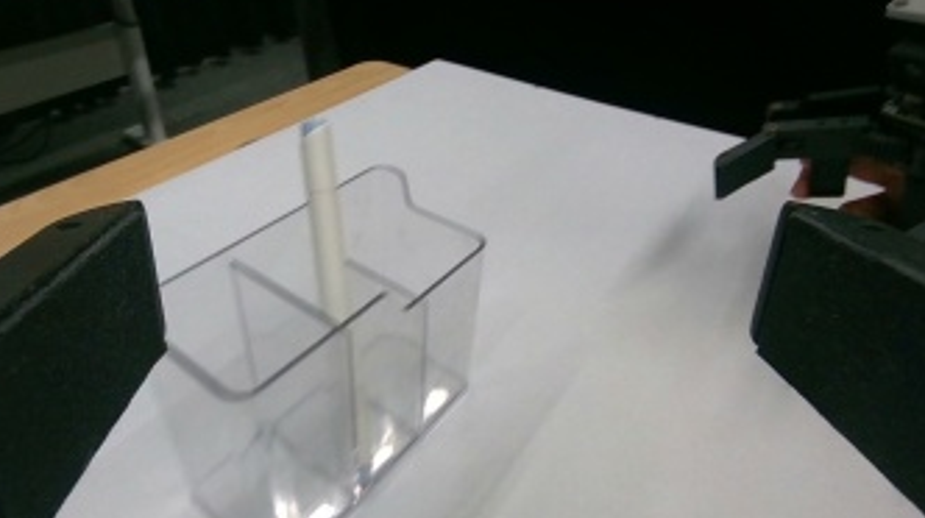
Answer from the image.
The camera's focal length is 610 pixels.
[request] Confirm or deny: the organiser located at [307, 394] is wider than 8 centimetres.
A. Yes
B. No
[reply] A
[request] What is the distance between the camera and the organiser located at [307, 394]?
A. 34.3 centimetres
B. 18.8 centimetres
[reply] B
